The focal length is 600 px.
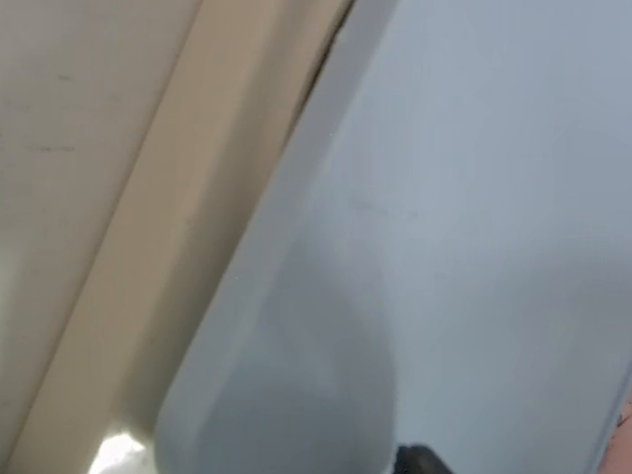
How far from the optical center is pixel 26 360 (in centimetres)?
9.1

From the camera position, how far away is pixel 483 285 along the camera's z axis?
0.390 ft

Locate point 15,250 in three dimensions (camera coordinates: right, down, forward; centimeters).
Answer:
(-4.4, 0.2, 8.3)

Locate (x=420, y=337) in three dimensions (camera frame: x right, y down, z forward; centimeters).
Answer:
(1.6, 1.5, 11.1)

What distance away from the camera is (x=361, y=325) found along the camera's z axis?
0.100 metres

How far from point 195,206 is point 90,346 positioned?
2.7 centimetres

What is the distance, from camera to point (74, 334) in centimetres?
9.2

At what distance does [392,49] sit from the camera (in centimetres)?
8.3

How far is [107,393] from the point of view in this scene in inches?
3.43

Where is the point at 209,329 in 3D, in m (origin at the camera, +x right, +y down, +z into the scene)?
(-0.015, 0.012, 0.084)

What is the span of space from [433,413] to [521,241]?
0.034 m

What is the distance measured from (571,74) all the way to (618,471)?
235 mm

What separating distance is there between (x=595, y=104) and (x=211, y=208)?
79mm

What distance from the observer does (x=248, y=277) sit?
0.084 metres

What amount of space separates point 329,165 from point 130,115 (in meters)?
0.031

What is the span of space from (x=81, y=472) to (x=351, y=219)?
0.170ft

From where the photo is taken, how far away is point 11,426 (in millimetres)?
93

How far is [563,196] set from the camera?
127 mm
